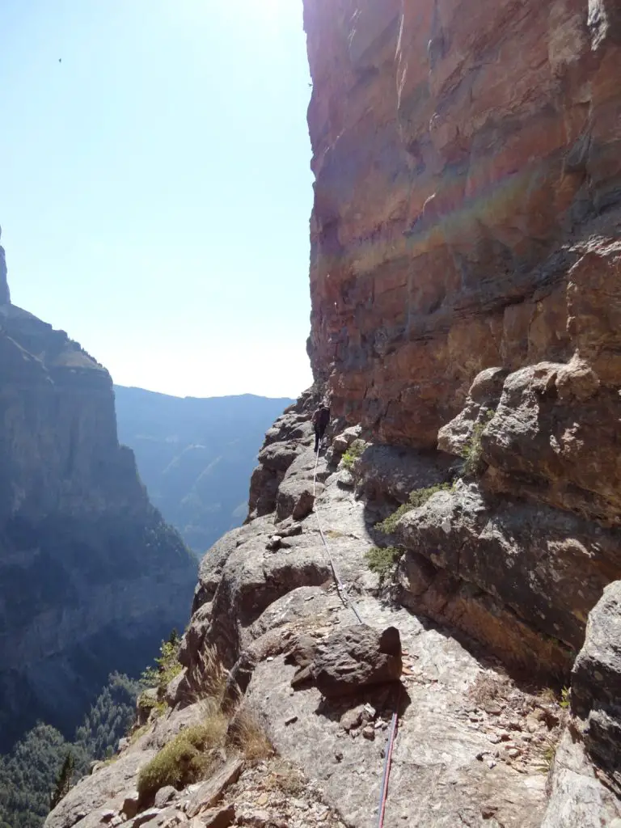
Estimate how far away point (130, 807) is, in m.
6.059
